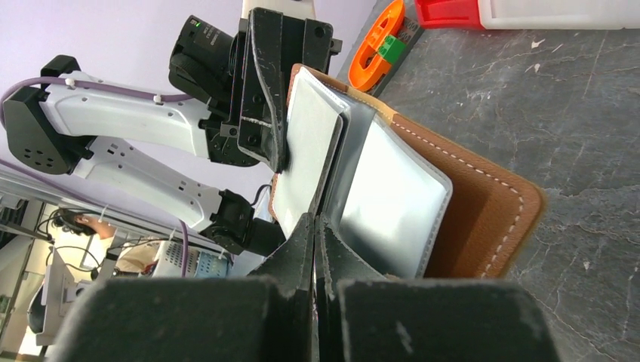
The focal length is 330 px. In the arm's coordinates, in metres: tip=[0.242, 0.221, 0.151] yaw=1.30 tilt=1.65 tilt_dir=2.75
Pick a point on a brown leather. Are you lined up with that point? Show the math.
Brown leather: at (496, 204)
Spot straight below the gripper: (512, 300)
Gap right in the picture ~ 0.071 m (measured in the arm's xy plane; from this camera angle, the point appears left of the landing spot)
Gap up in the picture ~ -0.044 m (measured in the arm's xy plane; from this camera angle, the point appears above the landing spot)
Picture right, in the arm's axes = (cos(yaw), sin(yaw)) = (cos(1.30), sin(1.30)) = (0.267, 0.964)
Picture up, in the arm's axes = (-sin(yaw), cos(yaw)) = (-0.964, 0.267)
Move = gap right * picture right + gap up * picture up = 0.071 * (0.267, 0.964) + (-0.044) * (-0.964, 0.267) = (0.061, 0.057) m
New position = tip + move = (0.242, 0.221) + (0.061, 0.057) = (0.303, 0.278) m
Length of the move = sqrt(0.061**2 + 0.057**2) = 0.083 m
Lined up (within 0.02 m)? 0.083 >= 0.02, so no
